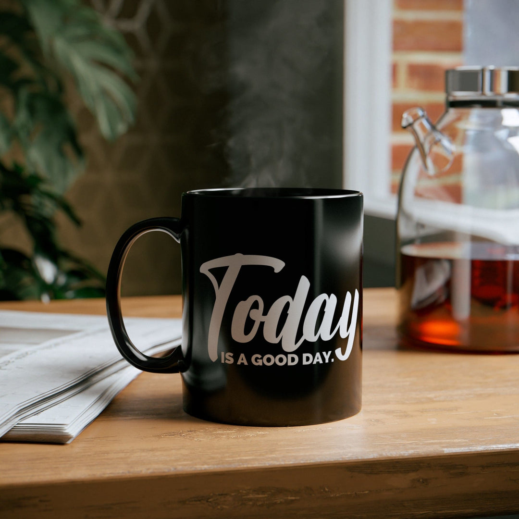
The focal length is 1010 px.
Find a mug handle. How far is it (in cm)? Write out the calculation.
Pixel: (116, 297)
Edge pixels: (136, 224), (139, 368)
Size in the image = sqrt((139 - 136)**2 + (368 - 224)**2) = 144 px
Actual size ~ 6.3 cm
Distance = focal length * actual size / size in the image = 1010 * 6.3 / 144 = 44.2 cm
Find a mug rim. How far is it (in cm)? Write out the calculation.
Pixel: (274, 192)
Edge pixels: (185, 192), (361, 193)
Size in the image = sqrt((361 - 185)**2 + (193 - 192)**2) = 176 px
Actual size ~ 8.2 cm
Distance = focal length * actual size / size in the image = 1010 * 8.2 / 176 = 47.1 cm
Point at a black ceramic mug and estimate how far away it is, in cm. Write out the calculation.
Pixel: (262, 304)
Edge pixels: (252, 190), (272, 424)
Size in the image = sqrt((272 - 252)**2 + (424 - 190)**2) = 235 px
Actual size ~ 9.8 cm
Distance = focal length * actual size / size in the image = 1010 * 9.8 / 235 = 42.1 cm
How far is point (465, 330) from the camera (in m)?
0.541
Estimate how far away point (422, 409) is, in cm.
44.9
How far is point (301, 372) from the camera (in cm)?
41.8
